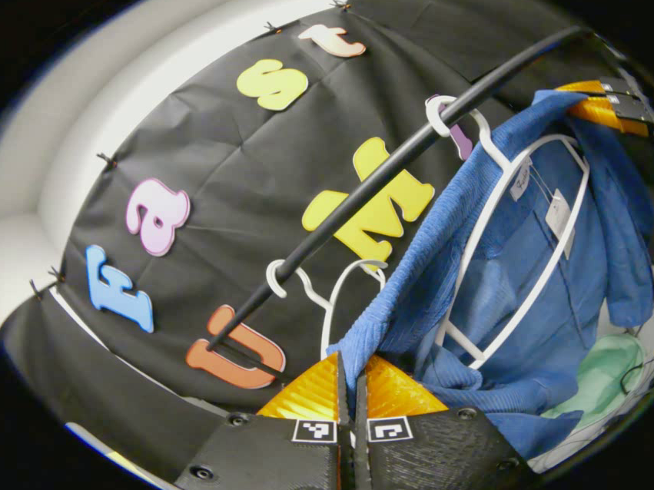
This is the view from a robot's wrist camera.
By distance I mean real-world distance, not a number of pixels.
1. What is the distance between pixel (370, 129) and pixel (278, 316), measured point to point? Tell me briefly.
About 65.3 cm apart.
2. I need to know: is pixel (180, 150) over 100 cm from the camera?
Nope
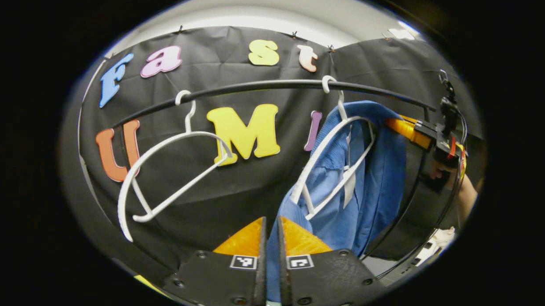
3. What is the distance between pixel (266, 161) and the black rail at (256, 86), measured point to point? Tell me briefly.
About 52.1 cm apart.
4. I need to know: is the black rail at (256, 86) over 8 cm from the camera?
Yep
